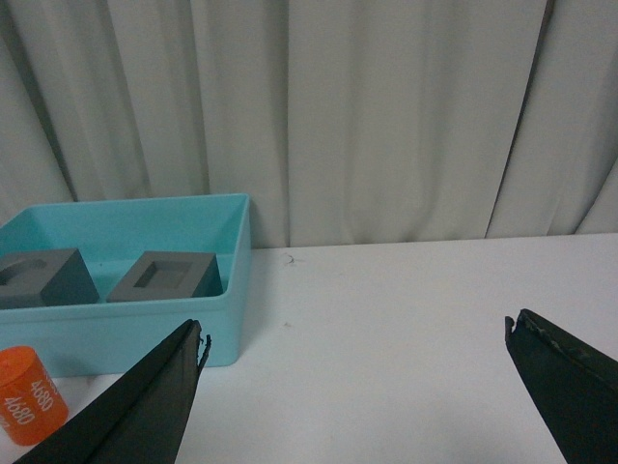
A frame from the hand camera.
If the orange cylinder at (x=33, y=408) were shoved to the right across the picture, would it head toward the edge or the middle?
the middle

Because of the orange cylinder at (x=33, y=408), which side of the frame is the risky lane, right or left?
left

